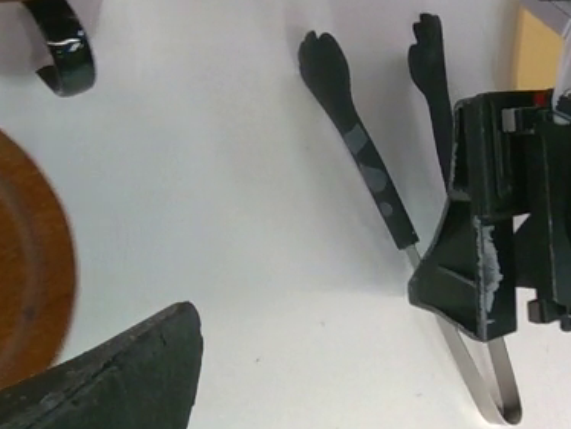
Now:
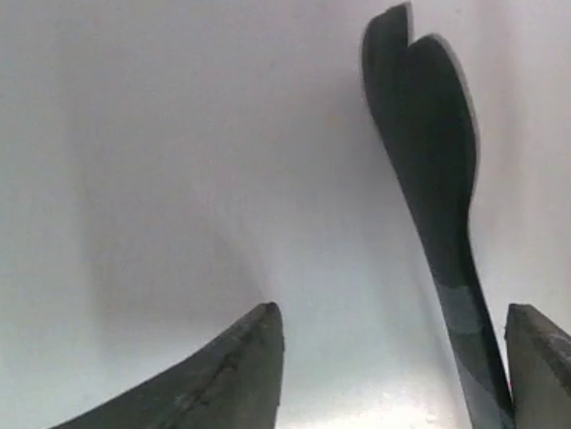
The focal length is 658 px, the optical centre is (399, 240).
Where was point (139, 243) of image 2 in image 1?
[251, 119]
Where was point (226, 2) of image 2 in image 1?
[273, 34]
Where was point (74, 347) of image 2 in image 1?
[230, 158]
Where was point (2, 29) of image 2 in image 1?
[194, 44]
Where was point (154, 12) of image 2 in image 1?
[247, 38]
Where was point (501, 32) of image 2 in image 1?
[380, 43]
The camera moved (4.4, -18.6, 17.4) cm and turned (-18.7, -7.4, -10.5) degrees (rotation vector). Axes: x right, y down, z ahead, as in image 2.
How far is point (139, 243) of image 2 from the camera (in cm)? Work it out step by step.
Same point in image 1: (251, 119)
Lens distortion: small
With the camera's turn undone = (251, 119) rotated by (18.7, 7.4, 10.5) degrees = (373, -142)
Parallax in y = -142 − 243 = -385 px
Pixels from centre = -142 − 240 = -382 px
Depth = (focal length × move down − pixels from centre × move ahead) ÷ parallax = (658 × (-18.6) − (-382) × 17.4) ÷ (-385) = (-12238.8 − (-6646.8)) ÷ (-385) = -5592 ÷ (-385) = 14.5 cm
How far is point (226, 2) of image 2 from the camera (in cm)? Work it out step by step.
Same point in image 1: (273, 34)
Lens distortion: small
With the camera's turn undone = (273, 34) rotated by (18.7, 7.4, 10.5) degrees = (413, -250)
Parallax in y = -250 − 2 = -252 px
Pixels from centre = -250 − 240 = -490 px
Depth = (focal length × move down − pixels from centre × move ahead) ÷ parallax = (658 × (-18.6) − (-490) × 17.4) ÷ (-252) = (-12238.8 − (-8526)) ÷ (-252) = -3712.8 ÷ (-252) = 14.7 cm
